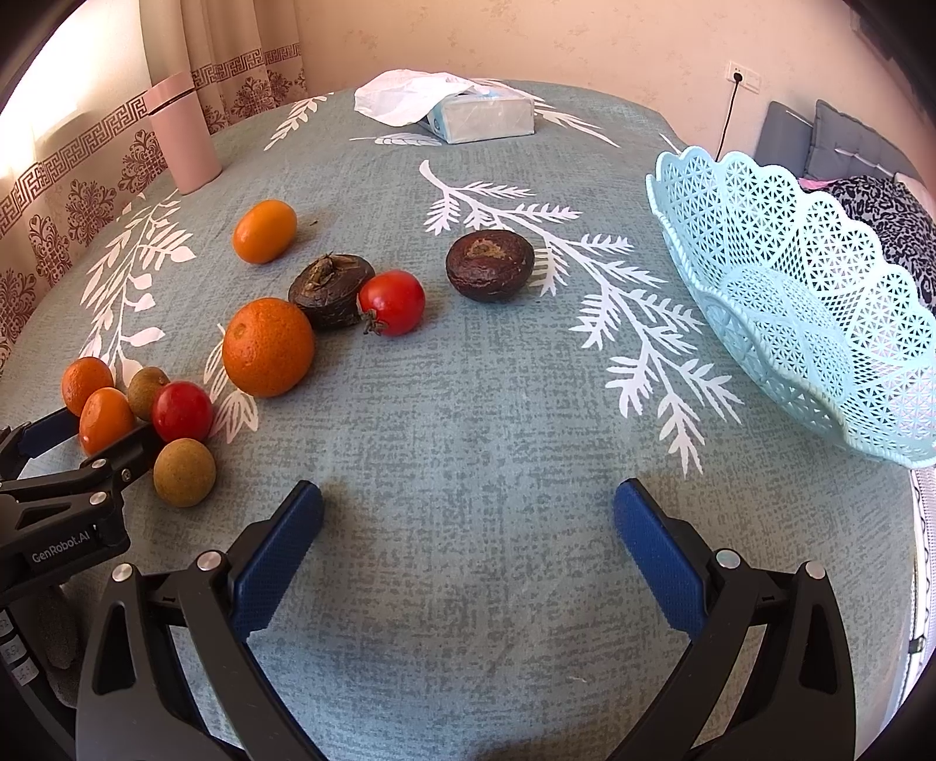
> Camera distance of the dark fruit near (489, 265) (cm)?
14.4 cm
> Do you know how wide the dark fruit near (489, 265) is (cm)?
3.8 cm
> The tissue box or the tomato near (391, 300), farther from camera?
The tissue box
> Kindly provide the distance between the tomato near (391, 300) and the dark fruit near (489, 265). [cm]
4.3 cm
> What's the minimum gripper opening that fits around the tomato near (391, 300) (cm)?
2.7 cm
